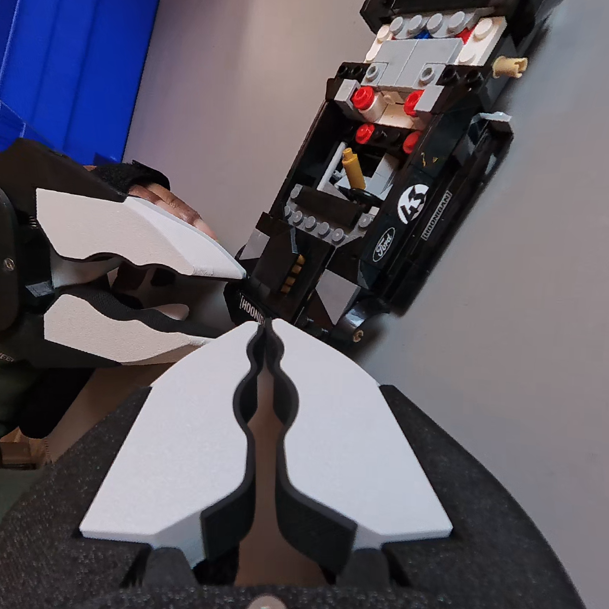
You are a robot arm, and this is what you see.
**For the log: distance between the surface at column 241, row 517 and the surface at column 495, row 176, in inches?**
5.3 inches.

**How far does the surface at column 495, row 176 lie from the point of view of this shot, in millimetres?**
144 millimetres.

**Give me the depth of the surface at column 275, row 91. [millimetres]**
237 millimetres.

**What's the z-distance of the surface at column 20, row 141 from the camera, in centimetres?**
15.5 centimetres.

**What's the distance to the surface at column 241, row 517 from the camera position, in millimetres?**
67 millimetres.

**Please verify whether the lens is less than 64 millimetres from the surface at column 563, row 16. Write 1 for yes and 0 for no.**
0

